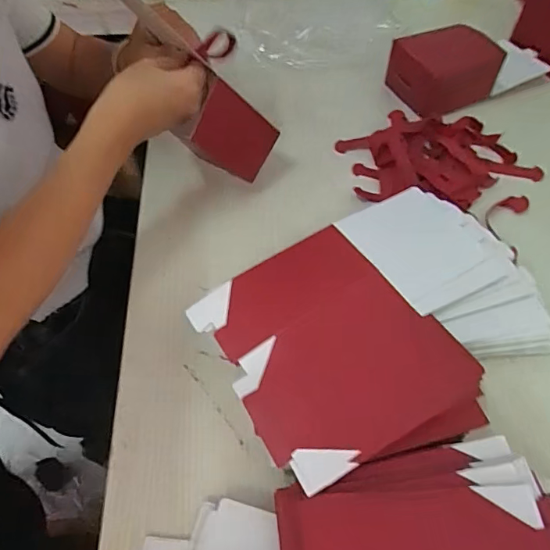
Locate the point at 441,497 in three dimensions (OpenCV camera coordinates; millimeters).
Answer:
(105, 140, 281)

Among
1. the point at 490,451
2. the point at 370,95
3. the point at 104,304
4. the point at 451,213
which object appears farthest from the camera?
the point at 370,95

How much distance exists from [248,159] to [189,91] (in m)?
0.10

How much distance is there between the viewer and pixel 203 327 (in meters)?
0.35

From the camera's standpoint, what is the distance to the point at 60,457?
41.45 inches

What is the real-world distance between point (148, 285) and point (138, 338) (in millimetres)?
65

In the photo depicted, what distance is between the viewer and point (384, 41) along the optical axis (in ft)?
2.10

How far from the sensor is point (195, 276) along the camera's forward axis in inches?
18.88

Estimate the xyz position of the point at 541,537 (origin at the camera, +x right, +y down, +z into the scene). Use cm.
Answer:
(15.7, 15.5, 26.4)

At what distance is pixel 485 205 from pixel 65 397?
58.2 cm

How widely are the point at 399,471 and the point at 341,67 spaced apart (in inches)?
23.33

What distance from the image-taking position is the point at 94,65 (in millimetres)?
612

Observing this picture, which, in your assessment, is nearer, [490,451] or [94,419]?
[490,451]

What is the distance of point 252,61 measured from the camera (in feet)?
2.22

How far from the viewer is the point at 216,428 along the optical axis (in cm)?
35.9

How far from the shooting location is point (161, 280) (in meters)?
0.46

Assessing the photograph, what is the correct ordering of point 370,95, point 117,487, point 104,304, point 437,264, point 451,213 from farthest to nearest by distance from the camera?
point 370,95
point 104,304
point 451,213
point 437,264
point 117,487

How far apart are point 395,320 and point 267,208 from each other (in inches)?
9.49

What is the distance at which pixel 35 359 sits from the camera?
57.3 centimetres

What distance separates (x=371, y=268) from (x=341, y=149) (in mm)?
248

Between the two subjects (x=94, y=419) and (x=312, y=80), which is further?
(x=312, y=80)

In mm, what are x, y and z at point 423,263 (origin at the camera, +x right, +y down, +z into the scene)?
(126, -10, 379)

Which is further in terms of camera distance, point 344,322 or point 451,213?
point 451,213
